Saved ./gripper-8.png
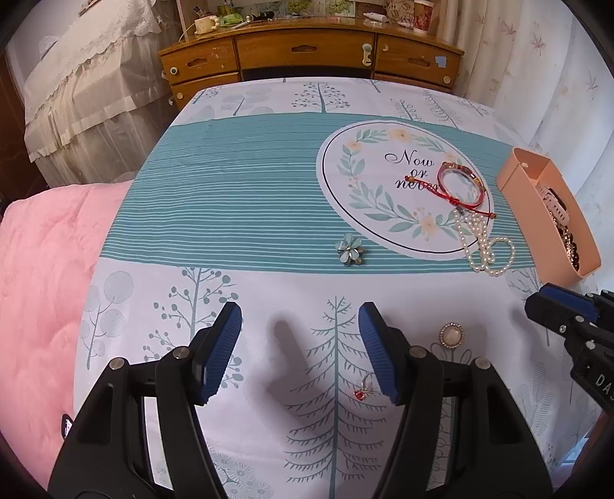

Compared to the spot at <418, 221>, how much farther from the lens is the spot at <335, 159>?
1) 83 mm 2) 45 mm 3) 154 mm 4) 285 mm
2

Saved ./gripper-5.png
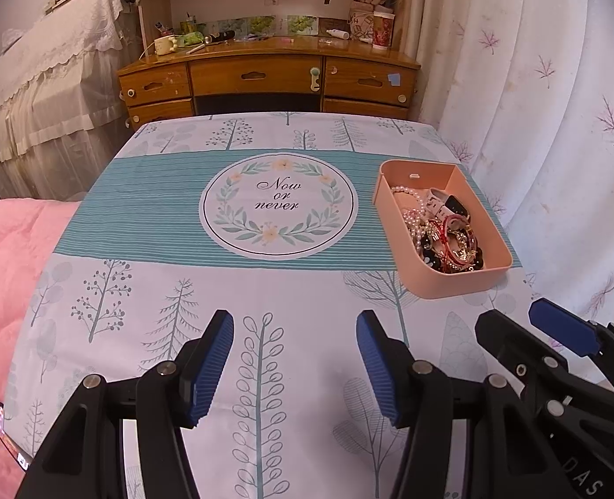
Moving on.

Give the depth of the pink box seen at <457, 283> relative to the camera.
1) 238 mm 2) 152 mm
1

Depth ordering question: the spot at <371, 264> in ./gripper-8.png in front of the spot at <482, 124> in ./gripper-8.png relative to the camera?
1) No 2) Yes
2

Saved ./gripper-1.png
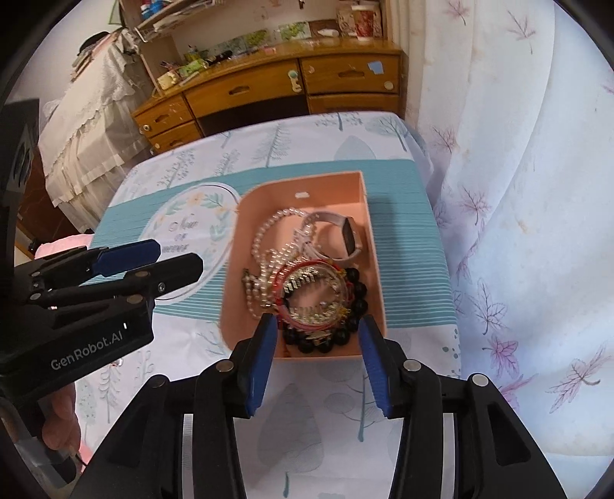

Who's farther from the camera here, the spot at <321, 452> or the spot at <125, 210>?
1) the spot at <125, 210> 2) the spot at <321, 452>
1

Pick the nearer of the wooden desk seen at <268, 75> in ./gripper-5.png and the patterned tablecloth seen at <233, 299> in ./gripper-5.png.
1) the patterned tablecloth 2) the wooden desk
1

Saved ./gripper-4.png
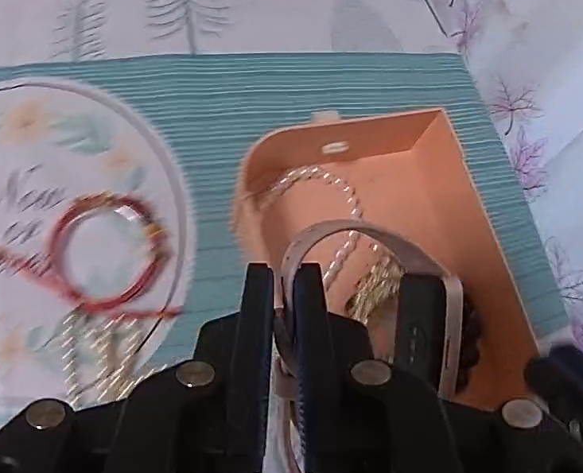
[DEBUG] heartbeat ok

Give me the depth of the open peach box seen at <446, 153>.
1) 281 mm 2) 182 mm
1

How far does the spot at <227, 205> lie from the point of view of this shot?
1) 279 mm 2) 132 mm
1

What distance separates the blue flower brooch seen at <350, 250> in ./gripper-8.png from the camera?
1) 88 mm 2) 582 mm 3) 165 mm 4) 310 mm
3

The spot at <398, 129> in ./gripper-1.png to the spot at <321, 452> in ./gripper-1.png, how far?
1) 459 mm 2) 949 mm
1

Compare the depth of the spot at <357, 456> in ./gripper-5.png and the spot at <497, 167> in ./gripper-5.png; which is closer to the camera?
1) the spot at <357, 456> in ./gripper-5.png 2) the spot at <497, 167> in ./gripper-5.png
1

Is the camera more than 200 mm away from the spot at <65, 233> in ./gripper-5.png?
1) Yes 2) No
1

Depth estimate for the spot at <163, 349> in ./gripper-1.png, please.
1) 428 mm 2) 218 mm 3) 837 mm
2

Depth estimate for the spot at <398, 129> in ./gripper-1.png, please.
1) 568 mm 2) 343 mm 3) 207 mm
2

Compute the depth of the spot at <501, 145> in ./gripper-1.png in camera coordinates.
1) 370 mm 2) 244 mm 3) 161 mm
2

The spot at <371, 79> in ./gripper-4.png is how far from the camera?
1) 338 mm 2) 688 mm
1

